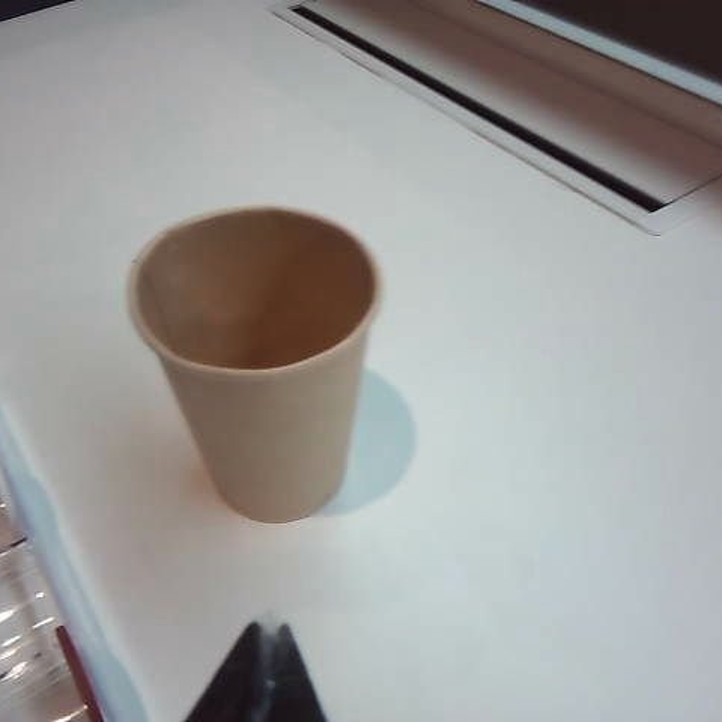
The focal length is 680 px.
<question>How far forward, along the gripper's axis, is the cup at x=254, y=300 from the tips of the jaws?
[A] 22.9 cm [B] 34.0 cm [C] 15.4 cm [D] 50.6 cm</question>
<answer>C</answer>
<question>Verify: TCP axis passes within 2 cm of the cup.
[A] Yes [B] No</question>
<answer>B</answer>
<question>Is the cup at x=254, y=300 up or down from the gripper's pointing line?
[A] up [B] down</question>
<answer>B</answer>
